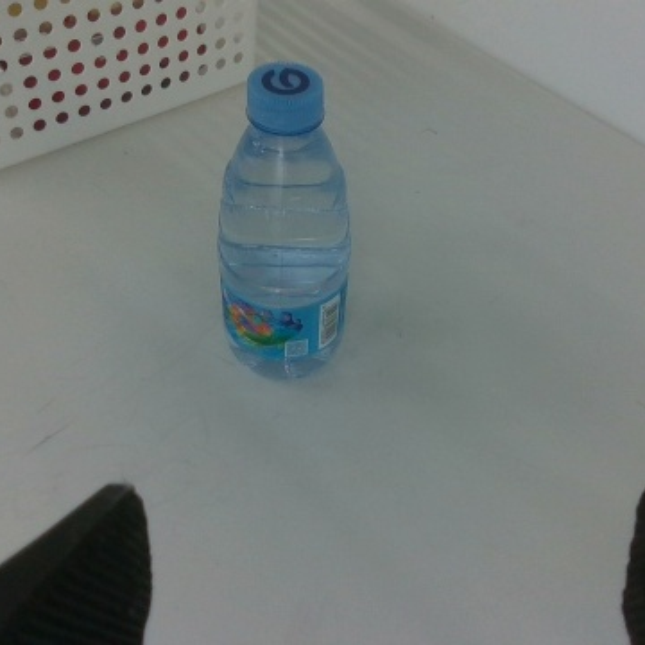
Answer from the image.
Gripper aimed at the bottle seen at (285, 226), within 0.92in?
No
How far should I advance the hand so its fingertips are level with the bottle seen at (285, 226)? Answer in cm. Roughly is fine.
24cm forward.
